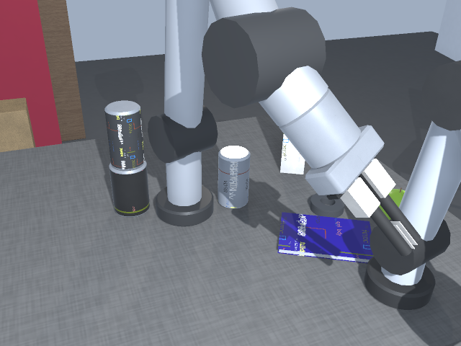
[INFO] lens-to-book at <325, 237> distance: 91.6 cm.
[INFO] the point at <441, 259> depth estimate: 88.2 cm.
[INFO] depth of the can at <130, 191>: 94.0 cm.
